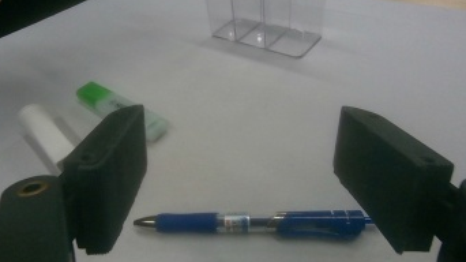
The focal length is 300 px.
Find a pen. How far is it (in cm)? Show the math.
Position in the image: (341, 224)
Endpoints: (134, 224), (365, 224)
Size in pixels = 365 − 134 = 231 px
Real size ≈ 13.9 cm
Depth = focal length × real size ÷ size in pixels = 300 × 13.9 ÷ 231 = 18.1 cm
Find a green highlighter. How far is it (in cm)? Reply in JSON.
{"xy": [104, 101], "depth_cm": 28.6}
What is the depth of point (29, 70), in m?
0.385
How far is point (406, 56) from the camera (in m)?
0.298
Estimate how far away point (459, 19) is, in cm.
33.7
